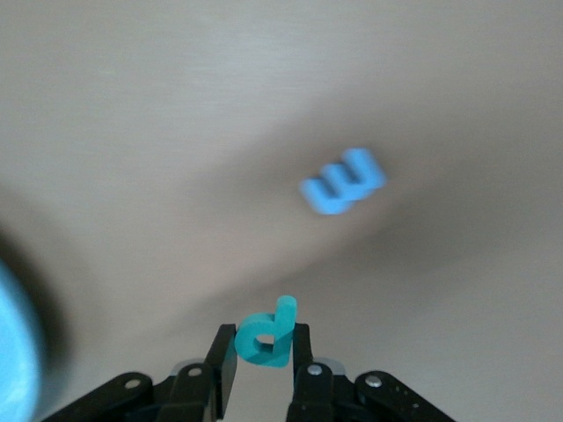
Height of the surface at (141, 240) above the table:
0.0 cm
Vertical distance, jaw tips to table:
4.5 cm
